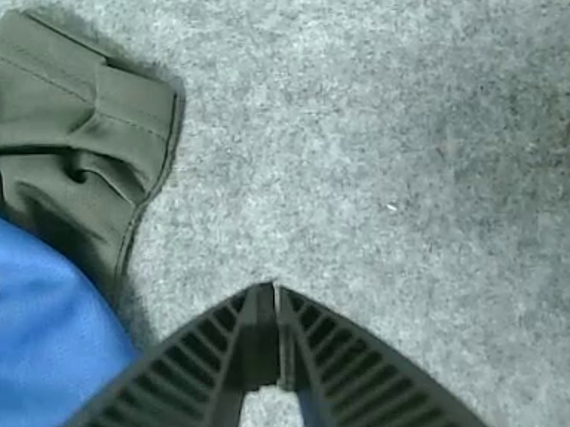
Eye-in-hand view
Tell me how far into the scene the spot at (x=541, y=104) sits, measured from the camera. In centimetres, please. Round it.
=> 21 centimetres
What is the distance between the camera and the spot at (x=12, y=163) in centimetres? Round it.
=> 22 centimetres
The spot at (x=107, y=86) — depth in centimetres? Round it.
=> 23 centimetres
